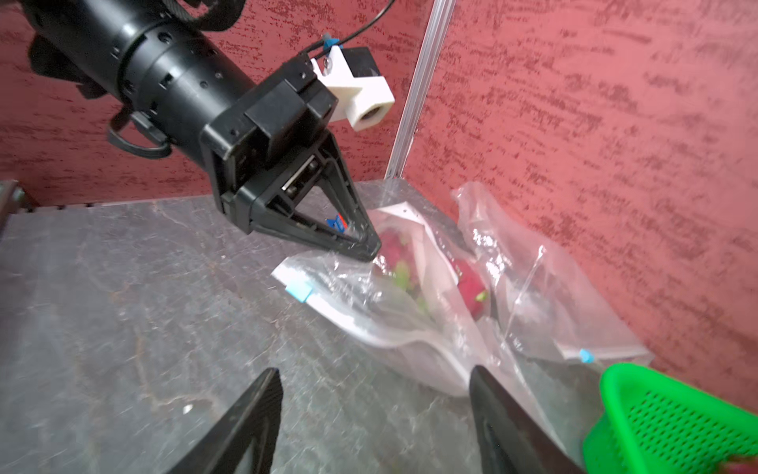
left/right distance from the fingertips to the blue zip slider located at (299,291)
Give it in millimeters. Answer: left by 49 mm
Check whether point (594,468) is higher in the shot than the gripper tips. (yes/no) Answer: no
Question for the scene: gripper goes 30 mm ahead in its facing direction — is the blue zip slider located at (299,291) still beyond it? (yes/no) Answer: yes
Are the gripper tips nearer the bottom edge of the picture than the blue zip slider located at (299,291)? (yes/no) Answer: yes
